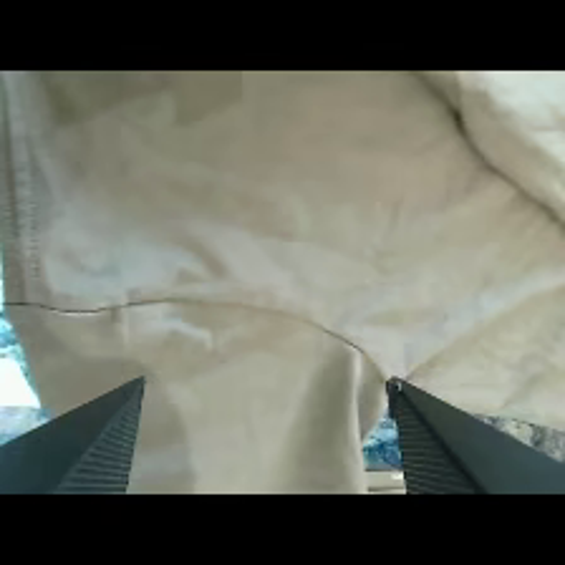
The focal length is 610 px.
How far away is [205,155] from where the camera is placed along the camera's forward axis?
0.26 meters

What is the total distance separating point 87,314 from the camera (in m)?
0.24

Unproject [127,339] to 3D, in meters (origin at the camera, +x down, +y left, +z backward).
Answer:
(0.019, 0.056, -0.248)

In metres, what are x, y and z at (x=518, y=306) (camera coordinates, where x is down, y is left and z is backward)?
(0.010, -0.187, -0.445)

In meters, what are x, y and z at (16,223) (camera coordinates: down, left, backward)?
(-0.025, 0.089, -0.218)

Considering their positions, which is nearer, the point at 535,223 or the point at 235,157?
the point at 235,157

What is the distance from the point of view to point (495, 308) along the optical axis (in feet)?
1.40

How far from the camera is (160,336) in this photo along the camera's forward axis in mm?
258

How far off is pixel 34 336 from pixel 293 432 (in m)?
0.15

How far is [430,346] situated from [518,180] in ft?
0.41

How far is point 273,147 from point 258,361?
10.3 centimetres

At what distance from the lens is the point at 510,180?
396 mm

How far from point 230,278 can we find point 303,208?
0.176 feet

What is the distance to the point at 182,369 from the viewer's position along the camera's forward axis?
271 mm

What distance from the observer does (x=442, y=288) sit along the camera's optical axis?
1.257 feet

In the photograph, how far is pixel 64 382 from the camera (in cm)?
24.1

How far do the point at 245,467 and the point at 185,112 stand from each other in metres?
0.18

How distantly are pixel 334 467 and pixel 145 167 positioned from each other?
7.54 inches

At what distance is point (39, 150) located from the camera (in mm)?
218

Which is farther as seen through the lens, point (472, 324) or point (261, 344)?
point (472, 324)

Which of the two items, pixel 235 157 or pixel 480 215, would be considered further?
pixel 480 215
